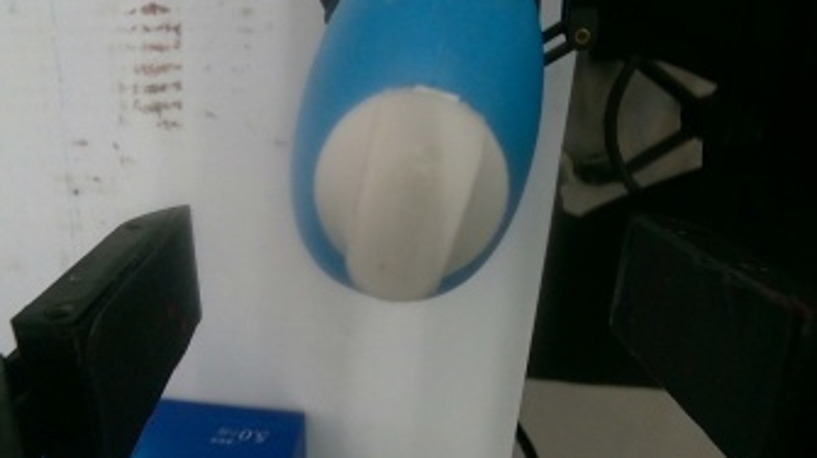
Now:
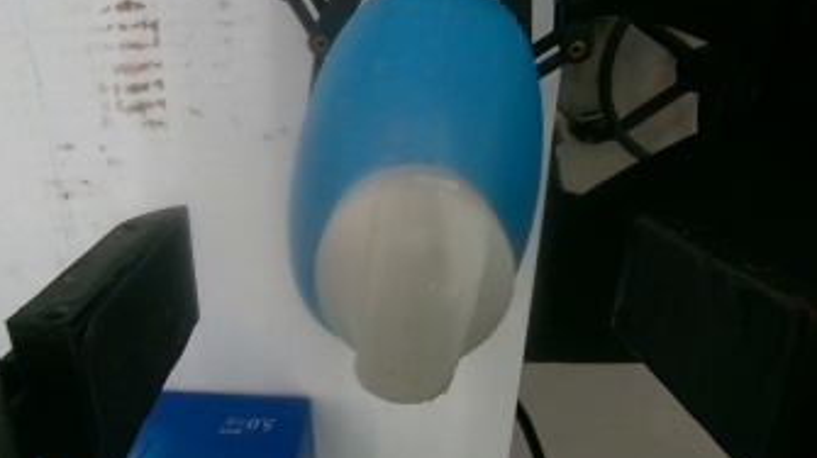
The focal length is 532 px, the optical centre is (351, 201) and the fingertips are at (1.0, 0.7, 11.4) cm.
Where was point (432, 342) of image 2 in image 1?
[423, 237]
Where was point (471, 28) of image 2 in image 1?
out of view
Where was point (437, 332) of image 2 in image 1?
[429, 228]
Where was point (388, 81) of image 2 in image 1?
[396, 14]
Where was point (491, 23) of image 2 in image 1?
out of view
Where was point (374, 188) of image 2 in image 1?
[375, 99]
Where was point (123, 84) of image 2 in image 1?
[142, 84]
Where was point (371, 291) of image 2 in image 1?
[368, 185]
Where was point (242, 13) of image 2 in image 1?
[263, 21]
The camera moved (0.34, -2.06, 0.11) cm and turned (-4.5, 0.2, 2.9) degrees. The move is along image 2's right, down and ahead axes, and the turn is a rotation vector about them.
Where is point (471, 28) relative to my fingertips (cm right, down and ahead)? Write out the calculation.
Same point in image 1: out of view, so can't triangulate
Depth ≈ 11.1 cm
Right of the camera = (x - centre x) * depth / focal length = (471 - 351) * 11.1 / 532 = 2.5 cm
Down from the camera = (y - centre y) * depth / focal length = (28 - 201) * 11.1 / 532 = -3.6 cm
From the fingertips = (right, down, depth) - fingertips = (2.5, -3.6, 11.1) - (1.0, 0.7, 11.4) = (1.5, -4.3, -0.3) cm
Between the fingers? no
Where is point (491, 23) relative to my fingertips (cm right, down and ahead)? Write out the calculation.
Same point in image 1: out of view, so can't triangulate
Depth ≈ 11.3 cm
Right of the camera = (x - centre x) * depth / focal length = (491 - 351) * 11.3 / 532 = 3.0 cm
Down from the camera = (y - centre y) * depth / focal length = (23 - 201) * 11.3 / 532 = -3.8 cm
From the fingertips = (right, down, depth) - fingertips = (3.0, -3.8, 11.3) - (1.0, 0.7, 11.4) = (2.0, -4.5, -0.1) cm
Between the fingers? no
